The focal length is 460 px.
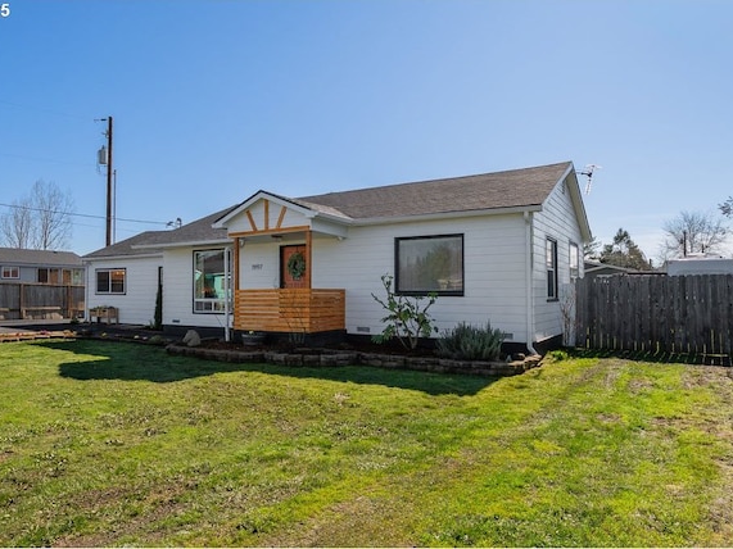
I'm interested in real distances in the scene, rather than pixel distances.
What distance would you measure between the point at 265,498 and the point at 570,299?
987cm

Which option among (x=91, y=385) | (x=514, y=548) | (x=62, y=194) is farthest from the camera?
(x=62, y=194)

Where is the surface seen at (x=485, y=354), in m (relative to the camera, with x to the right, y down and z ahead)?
(2.14, 1.44, 8.22)

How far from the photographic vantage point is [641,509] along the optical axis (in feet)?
9.32

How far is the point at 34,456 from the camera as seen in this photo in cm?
382

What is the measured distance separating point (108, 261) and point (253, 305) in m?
10.4

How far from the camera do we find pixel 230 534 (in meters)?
2.55

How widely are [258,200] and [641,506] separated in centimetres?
947

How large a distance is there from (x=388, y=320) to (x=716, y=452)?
6542 mm

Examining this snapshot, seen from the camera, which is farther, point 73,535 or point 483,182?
point 483,182

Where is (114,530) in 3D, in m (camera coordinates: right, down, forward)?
(-1.46, 1.49, 2.64)

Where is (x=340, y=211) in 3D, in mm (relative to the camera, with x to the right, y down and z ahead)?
(-657, -1621, 11657)

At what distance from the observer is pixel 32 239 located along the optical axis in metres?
37.5

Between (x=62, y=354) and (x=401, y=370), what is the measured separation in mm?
7451

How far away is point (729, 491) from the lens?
314 cm

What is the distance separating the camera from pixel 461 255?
31.8ft

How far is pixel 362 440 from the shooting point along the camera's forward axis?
426 cm

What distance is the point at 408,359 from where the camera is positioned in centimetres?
833

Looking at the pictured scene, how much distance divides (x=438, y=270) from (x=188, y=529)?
796 centimetres

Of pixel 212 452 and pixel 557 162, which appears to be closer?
pixel 212 452

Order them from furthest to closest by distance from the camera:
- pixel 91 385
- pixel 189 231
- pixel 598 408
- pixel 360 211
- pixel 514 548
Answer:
1. pixel 189 231
2. pixel 360 211
3. pixel 91 385
4. pixel 598 408
5. pixel 514 548

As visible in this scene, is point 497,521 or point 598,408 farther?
point 598,408

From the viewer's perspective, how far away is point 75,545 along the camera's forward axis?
2451 mm
